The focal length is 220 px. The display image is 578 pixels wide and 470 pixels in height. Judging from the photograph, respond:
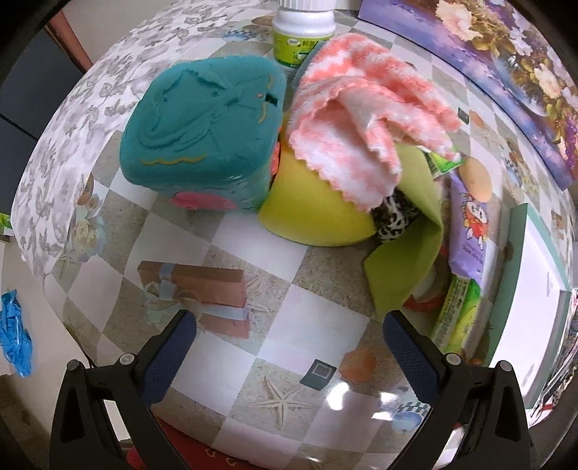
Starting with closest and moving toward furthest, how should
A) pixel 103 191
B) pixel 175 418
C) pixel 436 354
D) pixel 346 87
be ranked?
pixel 436 354
pixel 346 87
pixel 175 418
pixel 103 191

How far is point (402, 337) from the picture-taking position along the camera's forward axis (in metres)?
0.08

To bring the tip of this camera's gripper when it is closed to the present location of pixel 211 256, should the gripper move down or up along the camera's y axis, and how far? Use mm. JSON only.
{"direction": "up", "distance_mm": 28}

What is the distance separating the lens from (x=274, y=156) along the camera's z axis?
0.380 feet

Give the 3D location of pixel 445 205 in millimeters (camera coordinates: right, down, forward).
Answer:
(148, -40, 166)

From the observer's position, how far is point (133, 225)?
159mm

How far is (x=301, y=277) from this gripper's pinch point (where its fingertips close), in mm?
32

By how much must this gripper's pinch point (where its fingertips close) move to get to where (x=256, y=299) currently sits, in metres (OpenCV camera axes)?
(-0.022, 0.002, 0.025)

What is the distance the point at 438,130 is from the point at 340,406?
0.708 ft

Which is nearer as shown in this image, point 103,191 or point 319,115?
point 319,115

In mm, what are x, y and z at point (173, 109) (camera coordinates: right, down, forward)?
(-53, -64, 77)

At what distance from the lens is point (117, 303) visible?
0.15 m

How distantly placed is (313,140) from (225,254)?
99 mm

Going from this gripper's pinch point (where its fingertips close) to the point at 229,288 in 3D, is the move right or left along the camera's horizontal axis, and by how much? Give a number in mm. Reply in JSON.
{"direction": "left", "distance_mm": 42}

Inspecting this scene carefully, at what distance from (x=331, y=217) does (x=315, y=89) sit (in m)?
0.08

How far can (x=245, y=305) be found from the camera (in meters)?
0.15

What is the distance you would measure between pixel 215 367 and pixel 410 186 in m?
0.19

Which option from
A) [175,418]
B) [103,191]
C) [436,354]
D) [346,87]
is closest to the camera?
[436,354]

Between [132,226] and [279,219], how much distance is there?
5.28 inches

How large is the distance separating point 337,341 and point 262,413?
0.09 metres

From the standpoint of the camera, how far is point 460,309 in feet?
0.41

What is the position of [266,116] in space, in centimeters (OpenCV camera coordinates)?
(-0.9, -5.5, 8.1)

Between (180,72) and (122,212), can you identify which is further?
(122,212)

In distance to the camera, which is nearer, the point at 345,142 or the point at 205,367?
the point at 345,142

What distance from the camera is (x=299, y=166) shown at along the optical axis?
5.28 inches

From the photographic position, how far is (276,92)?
85 millimetres

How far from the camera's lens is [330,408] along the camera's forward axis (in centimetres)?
14.5
